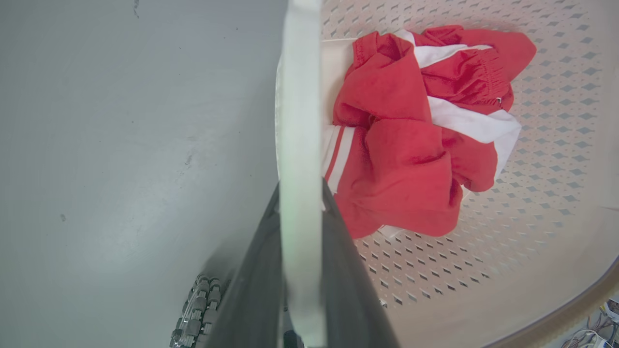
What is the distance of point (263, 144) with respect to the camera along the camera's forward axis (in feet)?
1.594

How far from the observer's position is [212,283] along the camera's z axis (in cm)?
39.6

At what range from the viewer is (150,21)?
0.406 metres

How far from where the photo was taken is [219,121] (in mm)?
458

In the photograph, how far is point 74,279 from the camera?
1.370 feet

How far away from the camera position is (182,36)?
1.388 feet

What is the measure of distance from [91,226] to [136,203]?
0.290 feet

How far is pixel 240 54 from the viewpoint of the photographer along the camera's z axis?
451mm

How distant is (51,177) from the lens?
393 millimetres

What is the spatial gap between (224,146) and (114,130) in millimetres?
190

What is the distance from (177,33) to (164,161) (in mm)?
234

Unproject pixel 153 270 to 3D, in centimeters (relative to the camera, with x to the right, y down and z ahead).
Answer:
(-30.4, 20.4, 45.6)

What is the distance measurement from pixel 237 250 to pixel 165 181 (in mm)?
199

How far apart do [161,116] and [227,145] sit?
127mm

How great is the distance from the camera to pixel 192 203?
18.29 inches

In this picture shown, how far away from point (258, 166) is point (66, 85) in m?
0.358

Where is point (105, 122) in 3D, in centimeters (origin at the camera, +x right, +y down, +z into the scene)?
(-36.0, -7.9, 40.7)

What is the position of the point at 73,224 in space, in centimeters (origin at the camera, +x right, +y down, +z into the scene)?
(-42.5, 10.4, 40.9)
